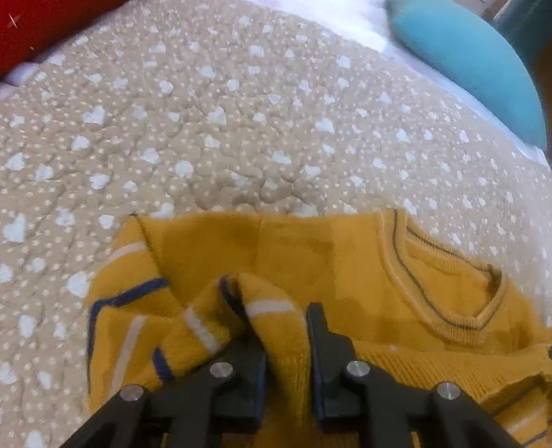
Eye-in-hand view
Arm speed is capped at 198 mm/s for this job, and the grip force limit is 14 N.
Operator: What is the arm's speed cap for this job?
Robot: 198 mm/s
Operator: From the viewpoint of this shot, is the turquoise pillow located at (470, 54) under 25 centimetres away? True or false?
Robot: false
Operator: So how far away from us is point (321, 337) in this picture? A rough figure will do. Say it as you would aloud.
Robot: nine centimetres
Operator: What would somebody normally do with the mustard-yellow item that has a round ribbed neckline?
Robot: It is a piece of clothing that is worn on the upper body.
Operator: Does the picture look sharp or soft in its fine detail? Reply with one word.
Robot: Soft
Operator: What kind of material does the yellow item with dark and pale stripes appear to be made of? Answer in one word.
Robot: Fabric
